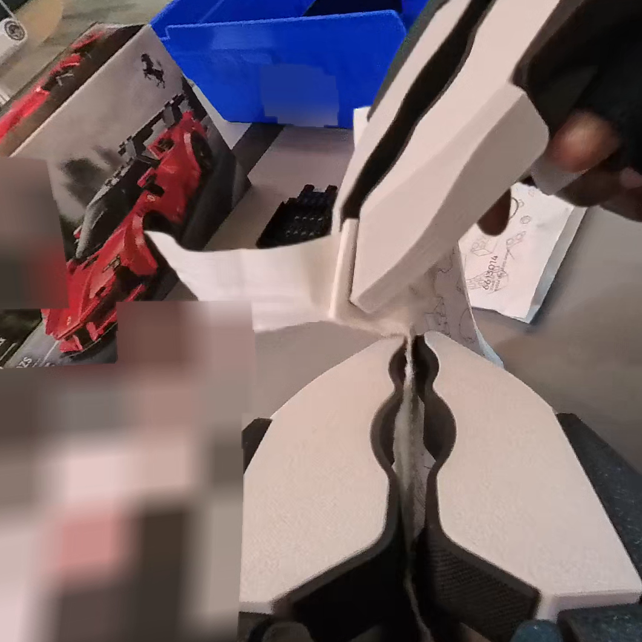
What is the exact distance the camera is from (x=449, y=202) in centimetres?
10.1

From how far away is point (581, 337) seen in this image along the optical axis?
257 mm

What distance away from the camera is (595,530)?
0.063 metres

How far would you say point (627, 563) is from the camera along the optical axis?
58 millimetres

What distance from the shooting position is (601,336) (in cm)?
25.3

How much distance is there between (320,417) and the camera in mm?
96

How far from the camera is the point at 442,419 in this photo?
9.3 cm

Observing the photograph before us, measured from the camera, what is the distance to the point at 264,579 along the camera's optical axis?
6.6 cm

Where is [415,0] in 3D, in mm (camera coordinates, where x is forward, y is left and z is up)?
(541, -107, 333)

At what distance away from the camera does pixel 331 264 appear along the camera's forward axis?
0.118 m
